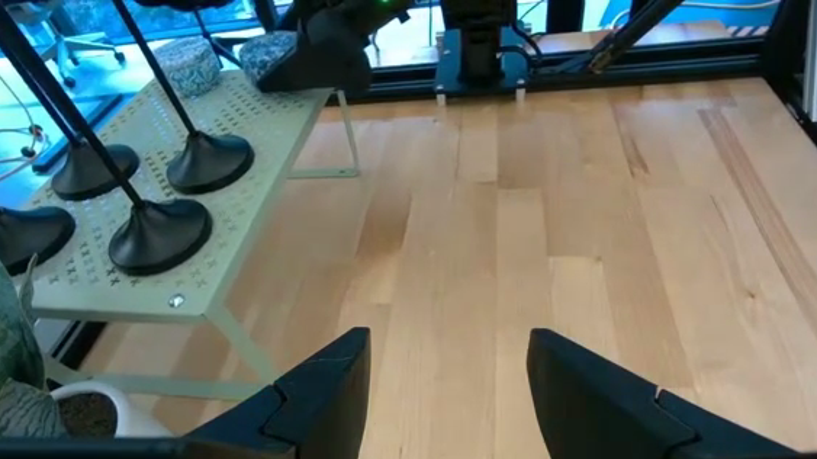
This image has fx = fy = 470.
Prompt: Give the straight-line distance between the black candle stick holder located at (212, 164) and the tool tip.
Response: That's about 30.5cm.

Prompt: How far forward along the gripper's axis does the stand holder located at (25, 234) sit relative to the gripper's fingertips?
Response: About 21.5cm, forward only.

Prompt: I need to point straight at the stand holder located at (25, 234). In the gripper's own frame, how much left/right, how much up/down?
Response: The in-plane displacement from the gripper axis to the stand holder located at (25, 234) amounts to 27.6cm to the left and 3.4cm down.

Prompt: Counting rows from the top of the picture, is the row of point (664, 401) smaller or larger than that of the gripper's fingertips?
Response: The row number is larger for point (664, 401).

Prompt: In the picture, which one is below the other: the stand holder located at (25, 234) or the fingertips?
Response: In the picture, the fingertips are below the stand holder located at (25, 234).

